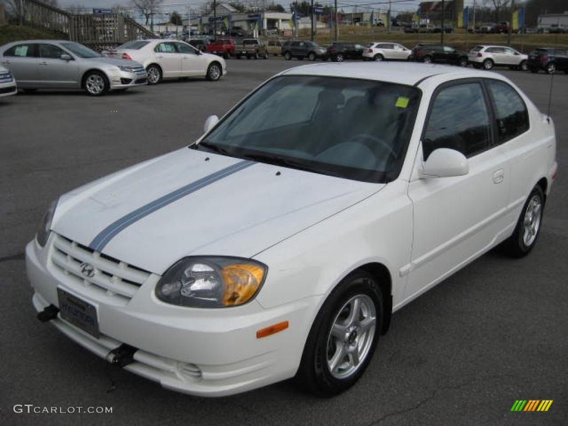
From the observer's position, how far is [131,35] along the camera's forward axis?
3650 centimetres

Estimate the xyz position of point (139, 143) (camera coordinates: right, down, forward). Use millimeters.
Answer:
(-2446, -1179, 9953)

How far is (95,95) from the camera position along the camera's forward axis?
1652cm

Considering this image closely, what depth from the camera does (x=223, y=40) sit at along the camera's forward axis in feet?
154

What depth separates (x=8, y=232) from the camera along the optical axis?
5.36 meters

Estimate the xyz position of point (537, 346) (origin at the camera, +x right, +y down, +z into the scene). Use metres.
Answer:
(1.56, 0.82, 3.62)

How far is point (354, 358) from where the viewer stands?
123 inches

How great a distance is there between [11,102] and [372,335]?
1430 centimetres

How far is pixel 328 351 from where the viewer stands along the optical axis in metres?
3.01

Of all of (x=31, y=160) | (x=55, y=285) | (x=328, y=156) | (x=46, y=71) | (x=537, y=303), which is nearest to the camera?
(x=55, y=285)

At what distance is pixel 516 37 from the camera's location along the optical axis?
6788 centimetres

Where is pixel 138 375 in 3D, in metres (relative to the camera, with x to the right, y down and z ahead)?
(-0.68, 0.75, 2.73)

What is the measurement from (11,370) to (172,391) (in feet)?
3.16

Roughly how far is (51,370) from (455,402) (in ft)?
7.06

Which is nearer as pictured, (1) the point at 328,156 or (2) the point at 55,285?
(2) the point at 55,285

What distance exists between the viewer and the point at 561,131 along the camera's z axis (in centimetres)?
1192

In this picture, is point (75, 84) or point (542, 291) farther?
point (75, 84)

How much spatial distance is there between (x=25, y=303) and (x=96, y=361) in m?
1.01

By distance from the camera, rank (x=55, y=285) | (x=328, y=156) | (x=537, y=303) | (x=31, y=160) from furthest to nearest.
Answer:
(x=31, y=160) > (x=537, y=303) > (x=328, y=156) > (x=55, y=285)

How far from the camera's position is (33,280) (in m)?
3.21

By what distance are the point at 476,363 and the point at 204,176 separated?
1921mm

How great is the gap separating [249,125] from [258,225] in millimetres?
1472
